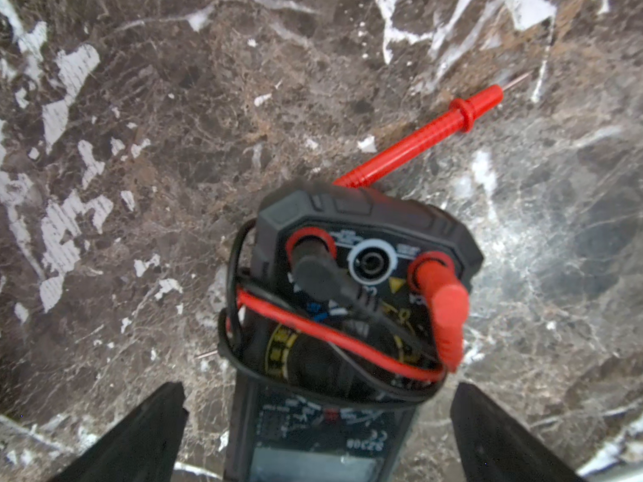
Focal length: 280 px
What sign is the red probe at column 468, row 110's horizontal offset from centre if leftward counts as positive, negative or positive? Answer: negative
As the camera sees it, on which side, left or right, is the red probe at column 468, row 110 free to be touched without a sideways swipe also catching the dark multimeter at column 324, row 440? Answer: right
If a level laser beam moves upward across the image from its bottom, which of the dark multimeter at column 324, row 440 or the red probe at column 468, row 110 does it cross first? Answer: the dark multimeter
